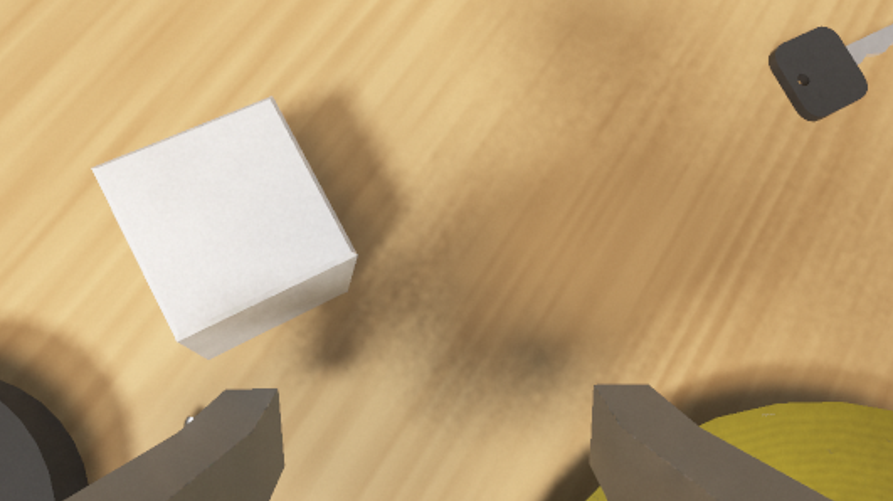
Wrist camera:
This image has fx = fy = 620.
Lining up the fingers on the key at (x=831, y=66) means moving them 12 centimeters right and 7 centimeters up.
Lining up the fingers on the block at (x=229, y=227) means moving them 4 centimeters left and 3 centimeters up.
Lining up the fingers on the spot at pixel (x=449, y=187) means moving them 0 centimeters right and 4 centimeters up.
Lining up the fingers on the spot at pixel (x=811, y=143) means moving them 11 centimeters right and 5 centimeters up.
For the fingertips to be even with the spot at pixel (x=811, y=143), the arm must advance 9 centimeters.
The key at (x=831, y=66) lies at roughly 19 centimeters from the camera.
